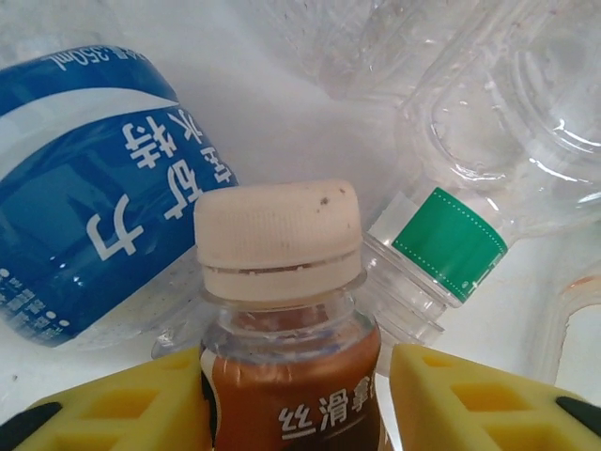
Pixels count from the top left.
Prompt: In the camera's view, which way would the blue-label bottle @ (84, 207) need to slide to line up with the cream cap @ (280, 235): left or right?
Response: Right

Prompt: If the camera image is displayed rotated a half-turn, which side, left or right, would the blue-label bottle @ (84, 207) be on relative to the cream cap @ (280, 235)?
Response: Right

